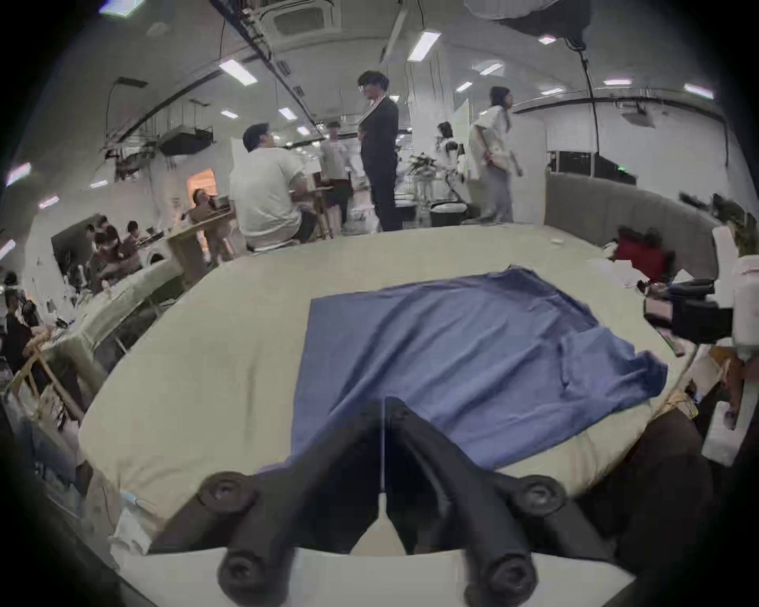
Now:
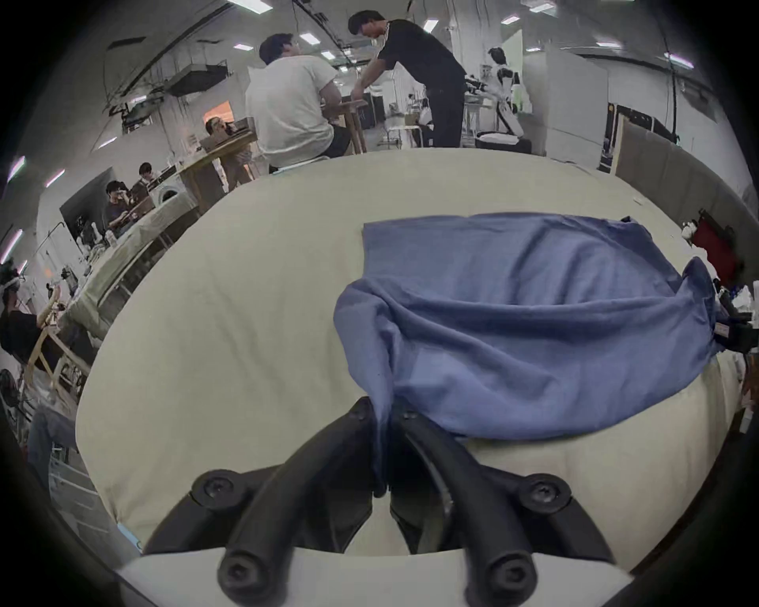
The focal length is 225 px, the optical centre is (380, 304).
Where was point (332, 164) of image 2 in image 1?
[296, 251]
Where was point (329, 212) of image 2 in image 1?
[290, 293]
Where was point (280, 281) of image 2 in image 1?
[258, 337]
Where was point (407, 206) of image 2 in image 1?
[341, 287]
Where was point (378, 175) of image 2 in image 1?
[328, 262]
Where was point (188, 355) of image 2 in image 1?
[197, 378]
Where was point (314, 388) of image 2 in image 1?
[274, 387]
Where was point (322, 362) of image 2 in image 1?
[279, 375]
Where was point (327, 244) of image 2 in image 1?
[287, 315]
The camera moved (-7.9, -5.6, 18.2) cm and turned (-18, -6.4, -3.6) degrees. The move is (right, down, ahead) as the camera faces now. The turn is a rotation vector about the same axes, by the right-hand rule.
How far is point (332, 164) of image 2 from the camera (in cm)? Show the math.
Same point in image 1: (296, 251)
Lens distortion: too large to triangulate
Depth by eye ~ 72.6 cm
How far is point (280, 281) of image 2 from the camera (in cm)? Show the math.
Same point in image 1: (258, 337)
Lens distortion: too large to triangulate
Depth by eye ~ 28.2 cm
